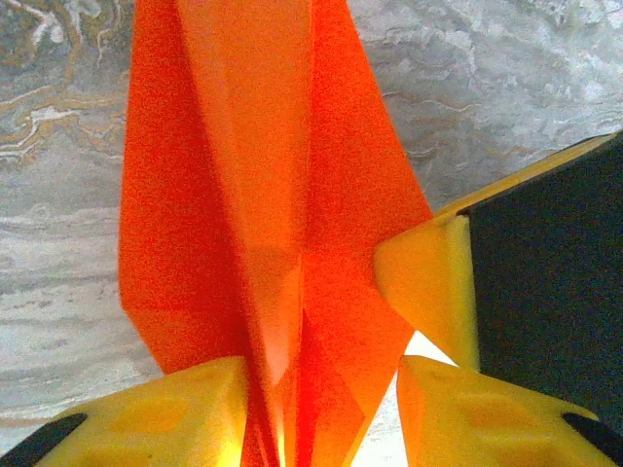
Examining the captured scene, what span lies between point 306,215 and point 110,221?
58mm

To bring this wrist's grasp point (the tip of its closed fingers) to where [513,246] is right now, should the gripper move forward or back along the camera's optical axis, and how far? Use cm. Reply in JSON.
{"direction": "back", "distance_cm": 1.9}

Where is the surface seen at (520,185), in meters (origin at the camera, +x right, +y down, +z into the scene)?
(0.040, -0.010, 0.075)

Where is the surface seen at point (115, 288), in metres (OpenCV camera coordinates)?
(-0.060, 0.016, 0.114)

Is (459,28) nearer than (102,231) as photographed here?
No

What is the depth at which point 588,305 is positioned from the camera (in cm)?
6.8

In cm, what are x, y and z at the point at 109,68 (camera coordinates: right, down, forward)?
(-6.0, -4.8, 10.9)

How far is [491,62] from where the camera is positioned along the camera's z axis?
0.155 metres

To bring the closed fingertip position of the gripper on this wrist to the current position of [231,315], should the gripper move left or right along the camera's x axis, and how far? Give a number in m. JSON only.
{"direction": "left", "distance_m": 0.027}

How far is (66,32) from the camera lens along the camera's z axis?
0.345 feet

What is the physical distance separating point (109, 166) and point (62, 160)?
0.039 feet

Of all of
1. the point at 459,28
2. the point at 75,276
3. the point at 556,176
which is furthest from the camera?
the point at 459,28

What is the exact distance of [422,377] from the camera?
77 mm

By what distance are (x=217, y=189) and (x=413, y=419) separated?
0.079m

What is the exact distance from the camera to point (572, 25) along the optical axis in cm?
16.9

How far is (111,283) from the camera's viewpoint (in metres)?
0.114

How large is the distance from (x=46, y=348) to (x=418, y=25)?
0.540 ft

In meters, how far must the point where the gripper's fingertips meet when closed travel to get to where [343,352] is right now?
0.030

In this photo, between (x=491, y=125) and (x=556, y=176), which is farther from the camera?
(x=491, y=125)

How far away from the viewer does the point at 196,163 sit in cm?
11.3

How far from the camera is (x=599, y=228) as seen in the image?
6.5 centimetres

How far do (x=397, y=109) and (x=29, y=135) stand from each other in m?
0.117

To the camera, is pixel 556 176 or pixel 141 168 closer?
pixel 556 176

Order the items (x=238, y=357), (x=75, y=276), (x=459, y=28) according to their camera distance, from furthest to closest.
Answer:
(x=459, y=28) → (x=75, y=276) → (x=238, y=357)

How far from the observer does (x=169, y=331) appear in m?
0.115

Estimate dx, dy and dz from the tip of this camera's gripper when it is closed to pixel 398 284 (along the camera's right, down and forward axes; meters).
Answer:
(0.021, -0.021, 0.010)

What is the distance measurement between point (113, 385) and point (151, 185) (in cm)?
6.2
